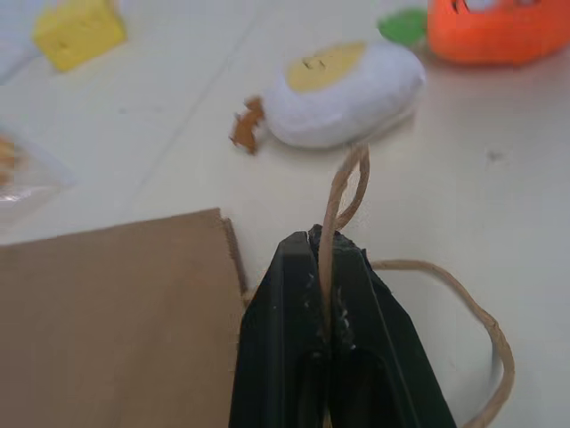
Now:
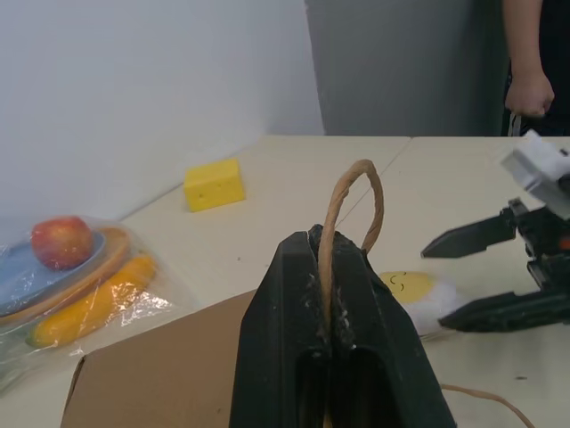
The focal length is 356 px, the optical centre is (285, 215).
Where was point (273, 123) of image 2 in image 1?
out of view
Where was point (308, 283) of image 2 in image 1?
on the gripper
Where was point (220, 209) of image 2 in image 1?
[97, 61]
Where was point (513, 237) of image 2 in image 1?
out of view
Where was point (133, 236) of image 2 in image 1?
out of view
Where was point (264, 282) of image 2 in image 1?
on the gripper
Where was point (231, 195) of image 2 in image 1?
[105, 38]
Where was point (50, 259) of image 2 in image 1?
out of view
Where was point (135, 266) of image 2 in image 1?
out of view
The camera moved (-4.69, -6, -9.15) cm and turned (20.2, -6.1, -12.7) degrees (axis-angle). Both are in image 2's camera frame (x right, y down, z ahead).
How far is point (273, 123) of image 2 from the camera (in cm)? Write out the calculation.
Match in image 1: out of view, so can't triangulate
Estimated depth ≈ 94.2 cm
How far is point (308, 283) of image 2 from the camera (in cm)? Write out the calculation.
Match in image 1: it moves with the camera, so can't triangulate
Estimated depth ≈ 6.6 cm
